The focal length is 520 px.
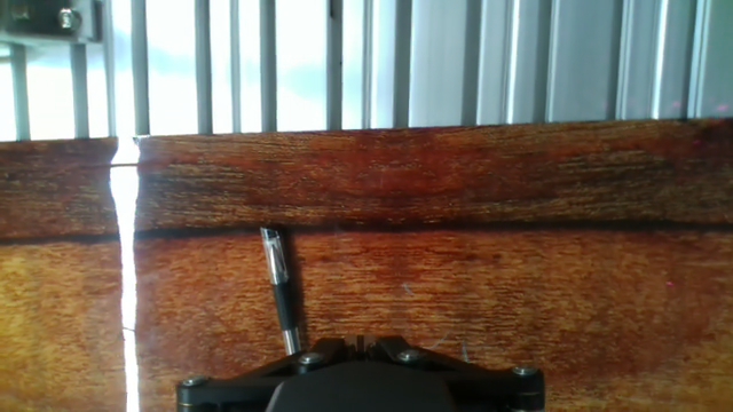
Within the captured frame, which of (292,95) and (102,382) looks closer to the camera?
(292,95)

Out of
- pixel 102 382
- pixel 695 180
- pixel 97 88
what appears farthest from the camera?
pixel 102 382

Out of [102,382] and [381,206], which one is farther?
[102,382]

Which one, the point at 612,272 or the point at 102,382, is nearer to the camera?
the point at 612,272

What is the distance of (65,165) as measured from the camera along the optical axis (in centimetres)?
32.8

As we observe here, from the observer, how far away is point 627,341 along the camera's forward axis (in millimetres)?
307

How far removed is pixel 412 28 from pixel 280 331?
0.662ft

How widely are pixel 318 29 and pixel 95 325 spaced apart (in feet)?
0.781

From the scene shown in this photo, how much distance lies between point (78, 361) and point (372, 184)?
0.229 meters

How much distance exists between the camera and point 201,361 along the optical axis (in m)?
0.335

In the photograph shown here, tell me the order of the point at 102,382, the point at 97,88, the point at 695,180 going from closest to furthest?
1. the point at 695,180
2. the point at 97,88
3. the point at 102,382

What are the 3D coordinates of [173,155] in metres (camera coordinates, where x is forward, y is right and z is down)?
(0.320, -0.121, -0.028)

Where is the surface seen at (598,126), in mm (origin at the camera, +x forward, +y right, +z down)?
(295, 130, -42)

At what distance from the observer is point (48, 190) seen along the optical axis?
331 millimetres

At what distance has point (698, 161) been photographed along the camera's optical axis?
292 millimetres

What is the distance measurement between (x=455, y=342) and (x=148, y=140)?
226 millimetres

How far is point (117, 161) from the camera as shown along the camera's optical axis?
1.064ft

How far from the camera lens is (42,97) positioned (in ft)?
1.067

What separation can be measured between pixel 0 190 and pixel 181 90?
13.8 centimetres

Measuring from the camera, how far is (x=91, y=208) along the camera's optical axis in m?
0.330

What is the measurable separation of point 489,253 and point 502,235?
1.3 centimetres

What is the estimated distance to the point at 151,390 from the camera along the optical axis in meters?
0.341

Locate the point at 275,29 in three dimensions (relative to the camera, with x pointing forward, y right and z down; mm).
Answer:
(308, -56, -102)
